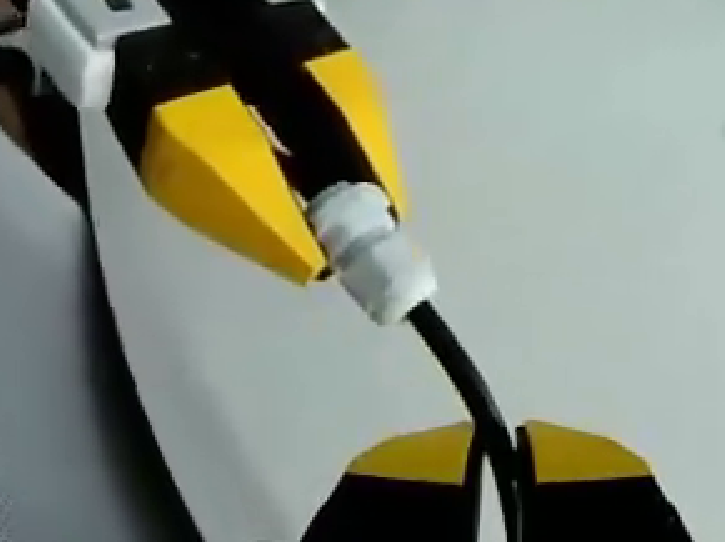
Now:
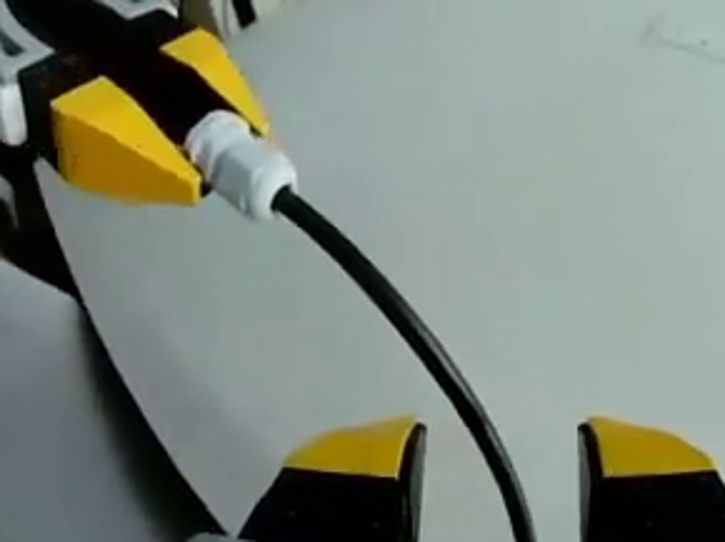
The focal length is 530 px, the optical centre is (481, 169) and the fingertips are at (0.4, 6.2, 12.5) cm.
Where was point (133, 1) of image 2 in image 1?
out of view
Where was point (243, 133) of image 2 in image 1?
[384, 218]
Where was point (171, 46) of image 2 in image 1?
[317, 65]
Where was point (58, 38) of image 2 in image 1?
[180, 4]
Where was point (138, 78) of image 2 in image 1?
[271, 101]
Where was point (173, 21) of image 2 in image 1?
[320, 20]
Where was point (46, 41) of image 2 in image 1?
[163, 2]
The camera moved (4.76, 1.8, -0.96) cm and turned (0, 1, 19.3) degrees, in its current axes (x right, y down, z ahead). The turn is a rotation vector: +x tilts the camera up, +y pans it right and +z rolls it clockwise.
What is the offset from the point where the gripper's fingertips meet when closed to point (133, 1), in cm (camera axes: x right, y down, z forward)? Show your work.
Match in image 1: out of view, so can't triangulate
Estimated depth ≈ 15.5 cm
Right of the camera ≈ -12.6 cm
Down from the camera ≈ -6.1 cm
Offset = (right, down, depth) − fingertips = (-12.6, -6.1, 15.5) − (0.4, 6.2, 12.5) = (-13.0, -12.3, 3.0) cm
Would the fingertips close on that exact spot? no
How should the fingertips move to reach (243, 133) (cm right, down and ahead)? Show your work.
Match in image 1: (384, 218)
Lens distortion: too large to triangulate
Estimated depth ≈ 13.4 cm
Right of the camera ≈ -6.5 cm
Down from the camera ≈ -1.0 cm
Offset = (right, down, depth) − fingertips = (-6.5, -1.0, 13.4) − (0.4, 6.2, 12.5) = (-6.9, -7.2, 0.9) cm
Would the fingertips close on that exact spot? no
